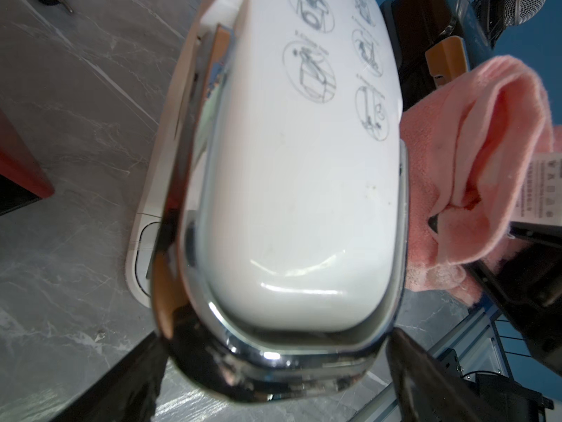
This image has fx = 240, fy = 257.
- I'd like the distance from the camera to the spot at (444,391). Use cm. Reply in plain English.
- The spot at (444,391) has a depth from the camera of 6.5 cm.
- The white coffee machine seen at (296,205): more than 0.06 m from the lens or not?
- yes
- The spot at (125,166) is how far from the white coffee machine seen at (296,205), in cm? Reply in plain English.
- distance from the white coffee machine seen at (296,205) to the spot at (125,166) is roughly 26.0 cm
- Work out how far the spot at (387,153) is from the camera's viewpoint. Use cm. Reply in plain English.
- The estimated depth of the spot at (387,153) from the camera is 9.7 cm.
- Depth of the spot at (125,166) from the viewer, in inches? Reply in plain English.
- The estimated depth of the spot at (125,166) from the camera is 10.2 in.
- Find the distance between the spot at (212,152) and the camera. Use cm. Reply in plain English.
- The spot at (212,152) sits 6.9 cm from the camera.
